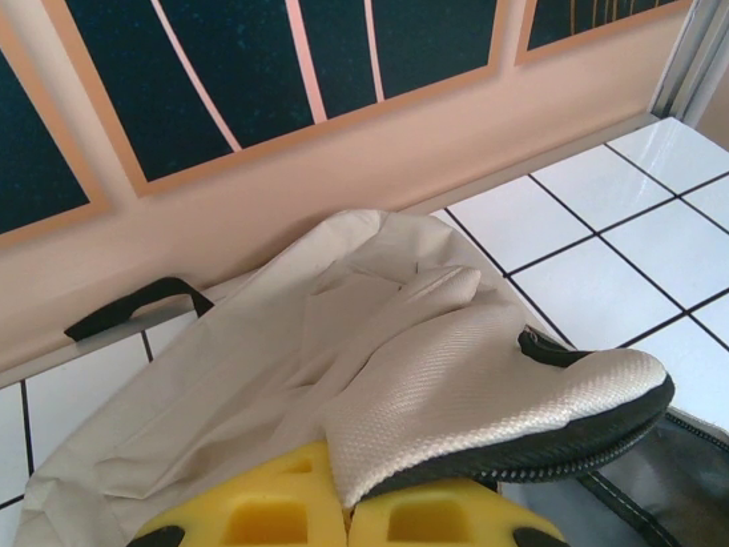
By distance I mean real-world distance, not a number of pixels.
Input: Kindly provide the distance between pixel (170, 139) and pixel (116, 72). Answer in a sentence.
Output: A straight line from pixel (170, 139) to pixel (116, 72) would be 6.0cm long.
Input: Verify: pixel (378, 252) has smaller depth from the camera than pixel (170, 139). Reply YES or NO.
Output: NO
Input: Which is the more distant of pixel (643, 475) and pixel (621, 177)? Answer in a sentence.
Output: Checking pixel (643, 475) against pixel (621, 177), the farther from the camera turns out to be pixel (621, 177).
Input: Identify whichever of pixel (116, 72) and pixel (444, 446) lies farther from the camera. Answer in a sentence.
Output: Measured from the camera, the farther of pixel (116, 72) and pixel (444, 446) is pixel (116, 72).
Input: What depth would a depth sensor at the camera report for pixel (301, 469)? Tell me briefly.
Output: The depth of pixel (301, 469) is 8.1cm.
